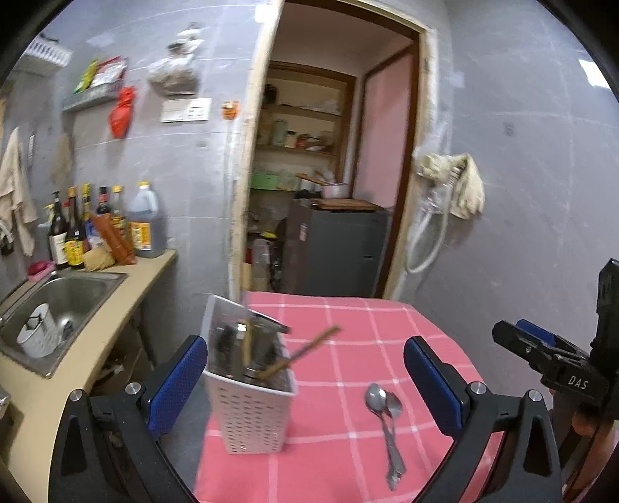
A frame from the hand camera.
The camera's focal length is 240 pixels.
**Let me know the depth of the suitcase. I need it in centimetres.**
not in this picture

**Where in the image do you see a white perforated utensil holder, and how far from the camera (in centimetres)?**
(247, 406), 17.6 centimetres

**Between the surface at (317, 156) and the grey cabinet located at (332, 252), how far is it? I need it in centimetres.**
approximately 116.3 centimetres

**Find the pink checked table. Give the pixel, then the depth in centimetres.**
(347, 336), 47.6 centimetres

